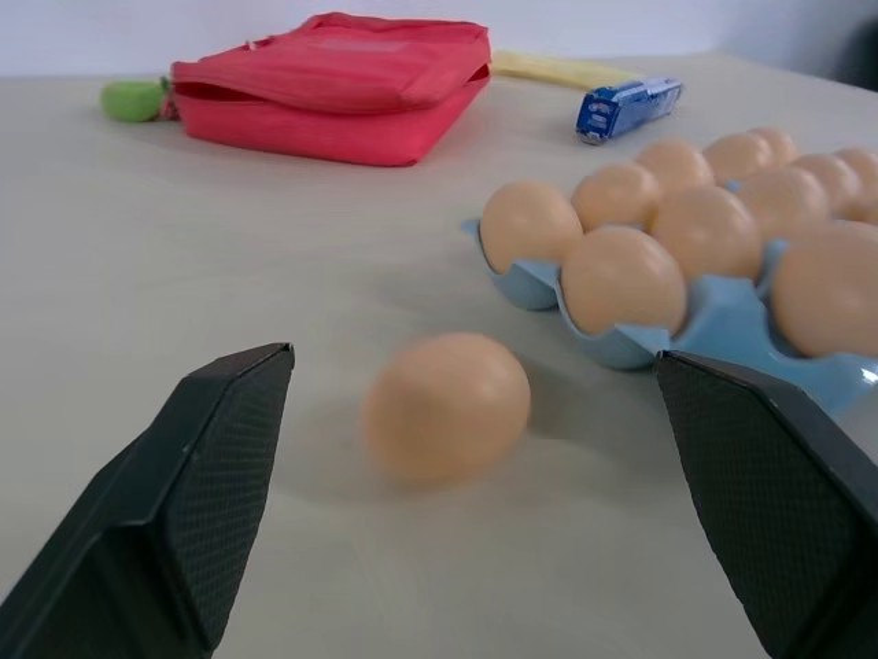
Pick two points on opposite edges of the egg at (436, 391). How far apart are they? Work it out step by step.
True span ~ 4.1 cm
Endpoints: (413, 344), (478, 474)
Apparent span = sqrt((478 - 413)**2 + (474 - 344)**2) = 145 px
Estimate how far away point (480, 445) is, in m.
0.144
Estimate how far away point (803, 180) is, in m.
0.222
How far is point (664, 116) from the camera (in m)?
0.495
